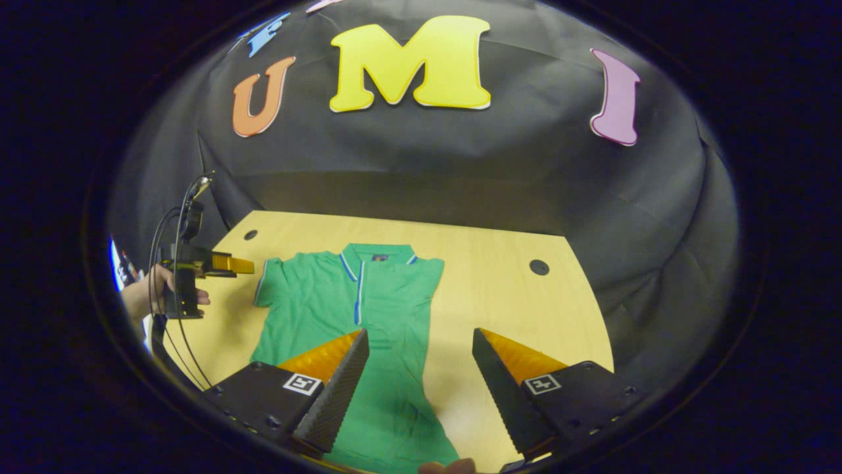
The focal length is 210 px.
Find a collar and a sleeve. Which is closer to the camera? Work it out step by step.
Collar: pixel (358, 254), depth: about 47.2 cm
Sleeve: pixel (276, 284), depth: about 38.0 cm
Compare the depths: 38.0 < 47.2
Answer: sleeve
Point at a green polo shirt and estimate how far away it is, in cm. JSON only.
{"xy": [329, 293], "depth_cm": 37.4}
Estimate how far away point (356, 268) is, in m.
0.428
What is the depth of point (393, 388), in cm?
23.7
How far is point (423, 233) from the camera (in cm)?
55.1
